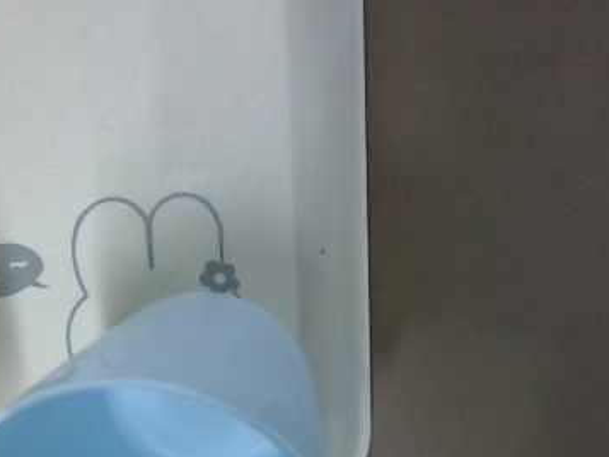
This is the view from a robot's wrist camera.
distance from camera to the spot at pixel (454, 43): 0.23 meters.
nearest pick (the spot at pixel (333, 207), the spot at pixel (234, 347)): The spot at pixel (234, 347).
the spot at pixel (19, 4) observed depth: 0.21 meters.
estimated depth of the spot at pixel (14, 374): 0.23 meters.
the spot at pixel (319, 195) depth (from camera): 0.22 meters.
